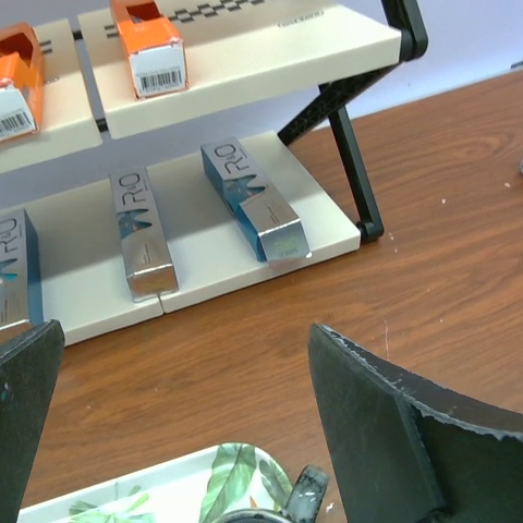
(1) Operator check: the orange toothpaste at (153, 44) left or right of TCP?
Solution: left
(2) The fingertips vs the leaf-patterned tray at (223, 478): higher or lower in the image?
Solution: higher
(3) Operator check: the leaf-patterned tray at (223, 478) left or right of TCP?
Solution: right
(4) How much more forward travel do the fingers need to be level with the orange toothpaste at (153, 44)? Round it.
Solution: 8 in
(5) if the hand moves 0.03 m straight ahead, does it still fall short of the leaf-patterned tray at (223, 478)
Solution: no
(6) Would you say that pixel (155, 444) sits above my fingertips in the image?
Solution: no
